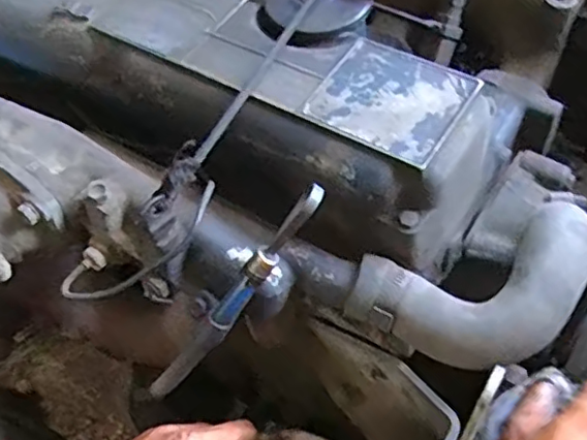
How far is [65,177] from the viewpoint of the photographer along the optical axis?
0.40m

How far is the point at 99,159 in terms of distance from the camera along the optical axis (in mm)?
415

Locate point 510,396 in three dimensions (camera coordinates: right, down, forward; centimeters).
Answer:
(14.7, 12.0, 42.0)

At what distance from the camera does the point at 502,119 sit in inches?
18.15

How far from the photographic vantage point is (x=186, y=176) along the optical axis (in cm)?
33.6

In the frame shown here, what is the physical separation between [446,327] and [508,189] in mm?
154

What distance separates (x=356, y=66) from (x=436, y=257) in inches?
5.20

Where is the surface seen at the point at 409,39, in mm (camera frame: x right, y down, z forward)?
(102, -158, 540)

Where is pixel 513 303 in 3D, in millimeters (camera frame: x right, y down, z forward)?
(120, 45, 337)

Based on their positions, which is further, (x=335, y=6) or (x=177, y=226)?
(x=335, y=6)

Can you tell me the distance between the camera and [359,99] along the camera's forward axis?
0.37 meters

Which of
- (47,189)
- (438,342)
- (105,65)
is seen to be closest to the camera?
(438,342)

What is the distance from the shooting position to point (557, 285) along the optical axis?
0.33m

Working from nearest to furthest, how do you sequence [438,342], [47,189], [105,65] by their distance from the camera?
[438,342] → [47,189] → [105,65]

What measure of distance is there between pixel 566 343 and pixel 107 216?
0.32m

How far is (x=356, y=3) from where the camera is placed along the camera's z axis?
0.41 m

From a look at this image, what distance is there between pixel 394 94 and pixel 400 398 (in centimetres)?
24.0

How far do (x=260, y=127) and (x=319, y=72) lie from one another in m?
0.05

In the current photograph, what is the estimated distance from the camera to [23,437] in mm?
703

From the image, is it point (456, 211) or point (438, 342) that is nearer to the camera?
point (438, 342)

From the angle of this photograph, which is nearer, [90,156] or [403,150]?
[403,150]

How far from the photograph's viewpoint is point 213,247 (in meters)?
0.38

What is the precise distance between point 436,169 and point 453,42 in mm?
197
